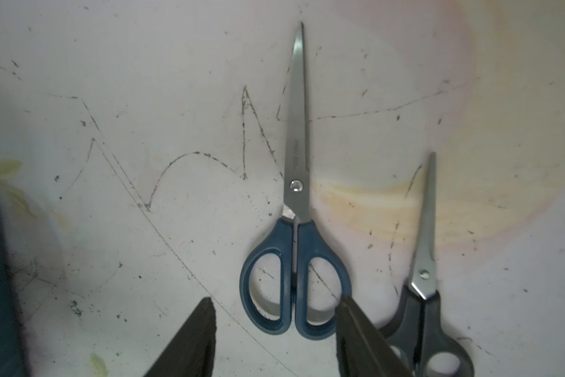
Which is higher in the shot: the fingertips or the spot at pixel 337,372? the fingertips
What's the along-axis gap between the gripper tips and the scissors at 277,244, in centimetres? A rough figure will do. 5 cm
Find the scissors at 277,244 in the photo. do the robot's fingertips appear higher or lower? lower
